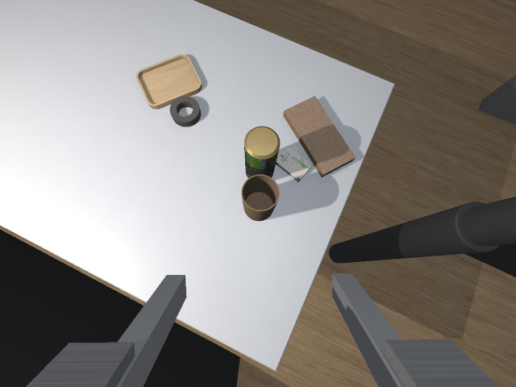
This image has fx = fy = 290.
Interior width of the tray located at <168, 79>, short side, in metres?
0.08m
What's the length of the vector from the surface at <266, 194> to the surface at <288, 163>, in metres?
0.07m
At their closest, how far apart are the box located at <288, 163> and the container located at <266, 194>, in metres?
0.06m
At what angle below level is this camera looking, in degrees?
75°
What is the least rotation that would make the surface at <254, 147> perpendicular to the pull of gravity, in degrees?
1°
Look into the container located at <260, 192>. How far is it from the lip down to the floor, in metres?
0.09m
